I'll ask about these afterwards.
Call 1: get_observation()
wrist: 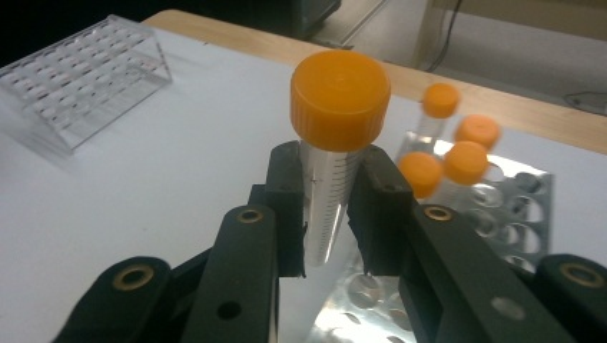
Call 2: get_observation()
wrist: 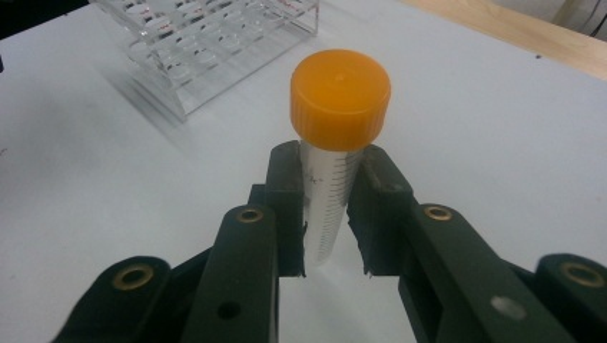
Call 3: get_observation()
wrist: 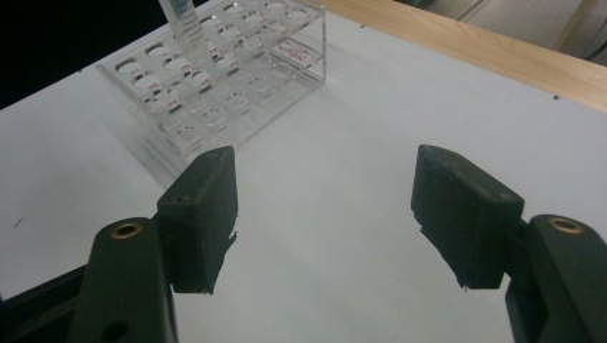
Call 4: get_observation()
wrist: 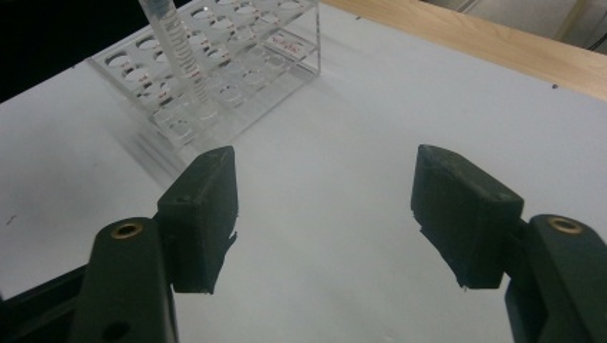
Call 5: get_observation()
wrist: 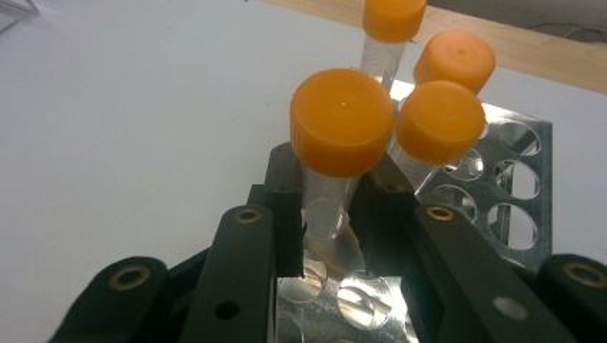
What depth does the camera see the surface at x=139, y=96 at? 9.8 inches.
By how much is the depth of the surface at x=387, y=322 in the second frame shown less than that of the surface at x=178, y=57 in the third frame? 2.3 inches.
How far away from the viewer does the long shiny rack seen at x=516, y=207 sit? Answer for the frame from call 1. 7.5 inches.
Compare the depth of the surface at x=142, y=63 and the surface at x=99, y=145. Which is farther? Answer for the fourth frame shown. The surface at x=99, y=145.
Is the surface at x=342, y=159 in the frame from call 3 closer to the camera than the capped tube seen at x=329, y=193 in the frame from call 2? No.
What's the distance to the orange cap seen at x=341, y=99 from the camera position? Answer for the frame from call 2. 2.2 inches.
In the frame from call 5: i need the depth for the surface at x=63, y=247 7.3 inches.
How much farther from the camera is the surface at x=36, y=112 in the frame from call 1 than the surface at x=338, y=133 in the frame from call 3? 1.5 inches.
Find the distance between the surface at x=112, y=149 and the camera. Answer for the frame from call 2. 8.9 inches.
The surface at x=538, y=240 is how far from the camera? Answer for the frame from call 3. 2.5 inches.
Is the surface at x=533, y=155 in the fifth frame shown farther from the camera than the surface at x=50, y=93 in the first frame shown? No.
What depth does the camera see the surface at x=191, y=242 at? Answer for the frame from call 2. 7.3 inches.
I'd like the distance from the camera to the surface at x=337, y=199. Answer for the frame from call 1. 3.5 inches.
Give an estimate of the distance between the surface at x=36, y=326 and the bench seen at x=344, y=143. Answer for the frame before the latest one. 8.2 inches.
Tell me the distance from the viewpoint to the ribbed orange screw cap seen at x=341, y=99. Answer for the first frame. 2.2 inches.
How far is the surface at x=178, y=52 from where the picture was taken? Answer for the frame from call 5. 10.8 inches.
